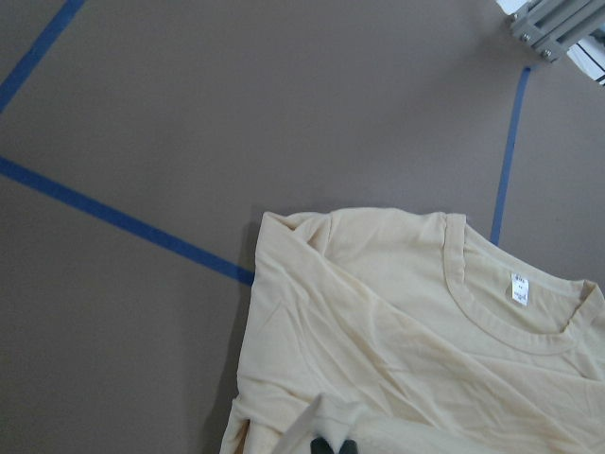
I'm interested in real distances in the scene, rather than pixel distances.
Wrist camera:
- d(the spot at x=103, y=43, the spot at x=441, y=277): 32.3 cm.
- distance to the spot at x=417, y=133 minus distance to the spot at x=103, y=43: 8.9 cm.
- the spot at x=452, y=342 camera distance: 36.1 cm.
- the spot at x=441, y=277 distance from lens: 37.5 cm.
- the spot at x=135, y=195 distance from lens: 30.2 cm.
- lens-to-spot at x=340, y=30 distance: 41.0 cm.
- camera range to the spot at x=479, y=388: 36.0 cm.
